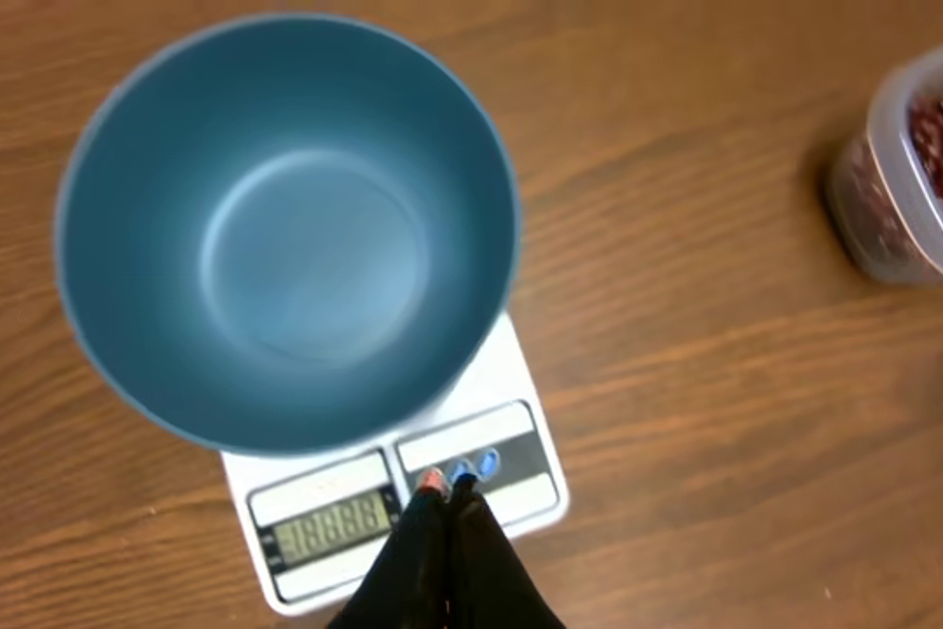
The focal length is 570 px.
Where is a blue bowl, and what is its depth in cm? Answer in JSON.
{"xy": [289, 228], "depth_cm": 26.7}
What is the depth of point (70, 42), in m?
0.325
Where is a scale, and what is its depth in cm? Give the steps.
Position in the image: (510, 388)
Endpoints: (241, 523), (543, 414)
Size in pixels = √((543 - 241)² + (523 - 414)²) = 321 px
True size ≈ 15.2 cm
Depth = focal length · true size / size in pixels = 570 · 15.2 / 321 = 27.0 cm
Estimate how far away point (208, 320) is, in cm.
25.5
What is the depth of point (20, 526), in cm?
27.9
